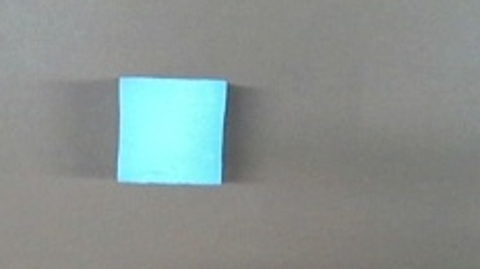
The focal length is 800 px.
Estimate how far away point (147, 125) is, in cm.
45.0
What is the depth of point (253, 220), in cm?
52.0
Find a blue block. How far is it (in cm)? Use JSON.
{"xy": [172, 118], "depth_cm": 45.0}
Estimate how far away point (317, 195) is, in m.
0.516
